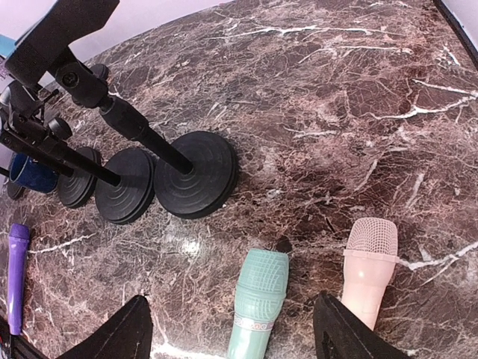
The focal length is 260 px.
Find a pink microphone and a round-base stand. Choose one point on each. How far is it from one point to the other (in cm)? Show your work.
Pink microphone: pixel (370, 252), depth ≈ 17.0 cm
Round-base stand: pixel (193, 194), depth ≈ 27.7 cm
Gap in the image plane ≈ 15.3 cm
Depth gap = 27.7 - 17.0 = 10.7 cm
Straight-line distance = sqrt(gap in the image plane^2 + depth gap^2) = sqrt(15.3^2 + 10.7^2) = 18.7 cm
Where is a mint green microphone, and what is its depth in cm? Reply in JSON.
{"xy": [261, 287], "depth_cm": 19.5}
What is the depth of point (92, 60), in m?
0.564
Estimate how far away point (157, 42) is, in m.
0.465
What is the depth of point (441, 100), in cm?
22.5
